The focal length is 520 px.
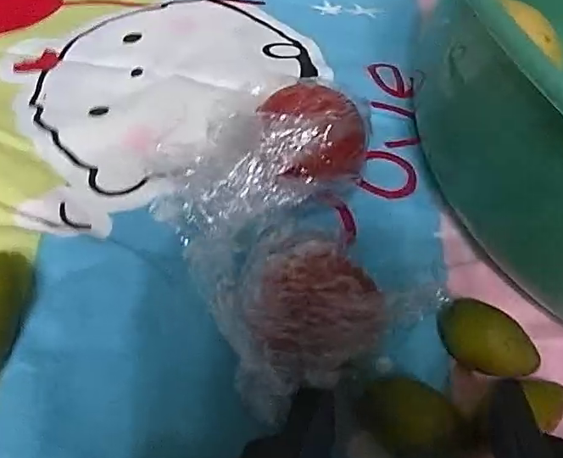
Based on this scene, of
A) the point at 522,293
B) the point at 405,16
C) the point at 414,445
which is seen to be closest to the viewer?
the point at 414,445

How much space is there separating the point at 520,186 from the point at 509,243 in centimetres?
2.3

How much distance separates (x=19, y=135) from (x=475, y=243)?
0.508 ft

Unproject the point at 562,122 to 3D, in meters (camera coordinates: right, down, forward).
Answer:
(0.060, -0.025, 0.101)

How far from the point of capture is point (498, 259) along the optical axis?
0.149 m

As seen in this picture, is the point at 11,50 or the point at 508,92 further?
the point at 11,50

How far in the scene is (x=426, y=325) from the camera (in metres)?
0.141

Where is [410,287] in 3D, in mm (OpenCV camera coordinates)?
(38, 17, 149)

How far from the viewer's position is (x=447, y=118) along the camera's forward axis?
0.487 feet

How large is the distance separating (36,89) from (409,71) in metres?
0.147

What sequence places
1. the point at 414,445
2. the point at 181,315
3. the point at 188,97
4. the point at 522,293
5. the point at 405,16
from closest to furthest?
the point at 414,445
the point at 181,315
the point at 522,293
the point at 188,97
the point at 405,16

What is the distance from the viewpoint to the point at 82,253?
136mm

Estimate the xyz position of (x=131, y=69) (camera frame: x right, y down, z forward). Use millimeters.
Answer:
(-56, -57, 177)

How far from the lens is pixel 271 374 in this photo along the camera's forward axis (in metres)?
0.111

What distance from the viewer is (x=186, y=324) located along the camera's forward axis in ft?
0.426

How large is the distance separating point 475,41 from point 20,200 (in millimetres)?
134

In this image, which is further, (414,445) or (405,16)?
(405,16)

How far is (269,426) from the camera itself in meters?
0.117

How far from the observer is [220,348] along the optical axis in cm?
12.8

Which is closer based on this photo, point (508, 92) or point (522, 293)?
point (508, 92)

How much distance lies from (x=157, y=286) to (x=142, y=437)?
0.129 feet

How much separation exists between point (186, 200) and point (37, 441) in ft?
0.234

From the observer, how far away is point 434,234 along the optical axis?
0.531 feet
